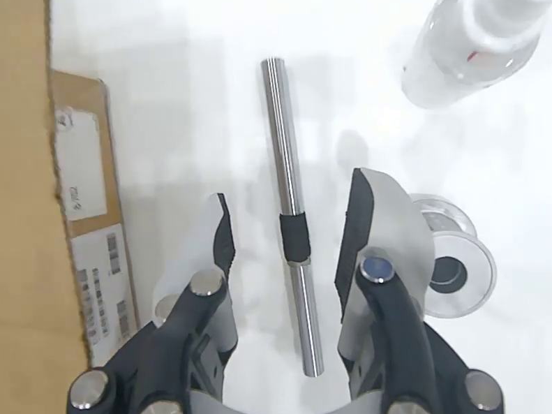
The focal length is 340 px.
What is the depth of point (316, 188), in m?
0.237
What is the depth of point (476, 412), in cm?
6.2
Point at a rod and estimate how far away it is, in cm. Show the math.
Pixel: (280, 127)
Opposite edges: (273, 57), (312, 376)
Apparent size = sqrt((312 - 273)^2 + (376 - 57)^2) = 321 px
Actual size ≈ 22.3 cm
Distance = focal length * actual size / apparent size = 340 * 22.3 / 321 = 23.6 cm
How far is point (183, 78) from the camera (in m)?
0.246
